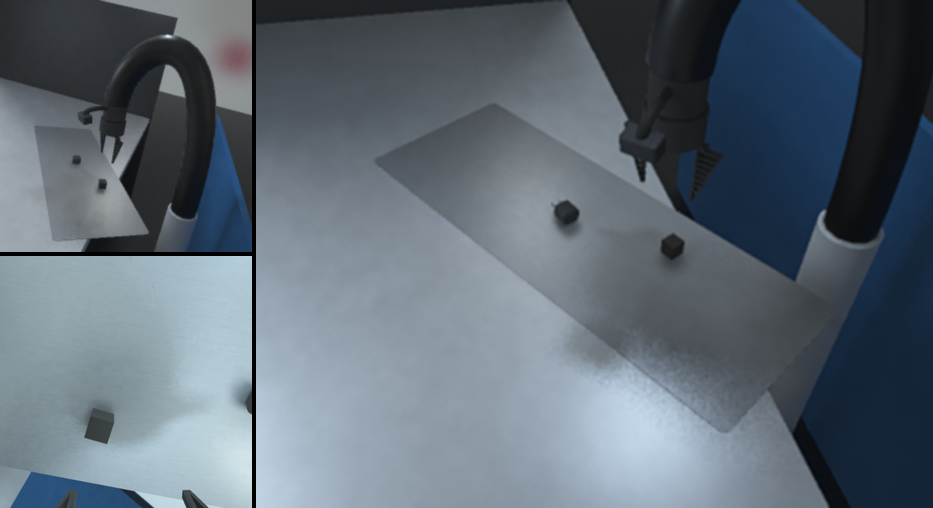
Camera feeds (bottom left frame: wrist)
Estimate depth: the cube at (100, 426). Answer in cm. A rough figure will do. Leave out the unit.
21
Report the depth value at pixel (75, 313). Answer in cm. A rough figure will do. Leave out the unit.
20
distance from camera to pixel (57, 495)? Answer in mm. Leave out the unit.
651
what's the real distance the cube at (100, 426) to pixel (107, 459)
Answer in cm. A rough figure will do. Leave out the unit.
5
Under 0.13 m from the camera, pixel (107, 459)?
no
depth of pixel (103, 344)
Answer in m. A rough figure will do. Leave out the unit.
0.21
